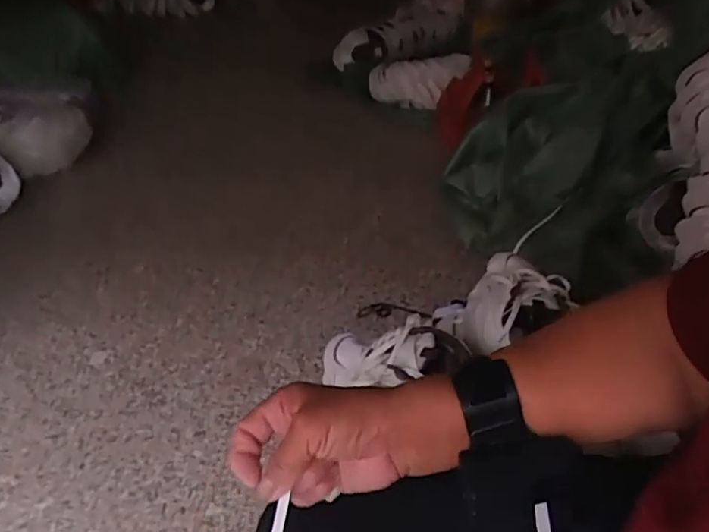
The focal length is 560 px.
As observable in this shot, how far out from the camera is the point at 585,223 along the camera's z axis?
3.406 feet

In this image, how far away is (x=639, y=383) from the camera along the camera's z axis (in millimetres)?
325

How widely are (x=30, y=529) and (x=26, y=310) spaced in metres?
0.515

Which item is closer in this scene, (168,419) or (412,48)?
(168,419)

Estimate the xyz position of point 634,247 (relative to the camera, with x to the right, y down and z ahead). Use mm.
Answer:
(526, -34, 1010)

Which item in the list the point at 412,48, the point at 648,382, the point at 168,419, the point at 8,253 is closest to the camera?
the point at 648,382

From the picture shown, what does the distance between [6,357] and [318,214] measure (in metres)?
0.660

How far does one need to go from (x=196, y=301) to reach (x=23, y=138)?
0.781 m

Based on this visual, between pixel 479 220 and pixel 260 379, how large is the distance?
0.546 meters

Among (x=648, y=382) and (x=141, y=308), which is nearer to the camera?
(x=648, y=382)

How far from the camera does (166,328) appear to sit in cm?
115.7

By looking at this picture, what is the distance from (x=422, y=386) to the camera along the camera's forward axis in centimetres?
35.3

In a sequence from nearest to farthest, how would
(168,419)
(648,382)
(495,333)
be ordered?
(648,382) < (495,333) < (168,419)

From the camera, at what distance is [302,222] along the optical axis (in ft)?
4.295

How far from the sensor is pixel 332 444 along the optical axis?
13.23 inches

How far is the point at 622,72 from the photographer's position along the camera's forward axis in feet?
3.428

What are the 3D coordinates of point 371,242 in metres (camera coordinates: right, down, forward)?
(0.041, -0.054, 1.297)

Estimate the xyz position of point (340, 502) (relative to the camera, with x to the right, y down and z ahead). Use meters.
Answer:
(-0.009, 0.156, 0.374)

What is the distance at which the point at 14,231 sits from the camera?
1.470m

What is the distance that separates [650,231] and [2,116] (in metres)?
1.608

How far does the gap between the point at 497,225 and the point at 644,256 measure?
28.1 cm

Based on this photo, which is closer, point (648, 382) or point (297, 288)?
point (648, 382)

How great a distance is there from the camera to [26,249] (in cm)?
144.4
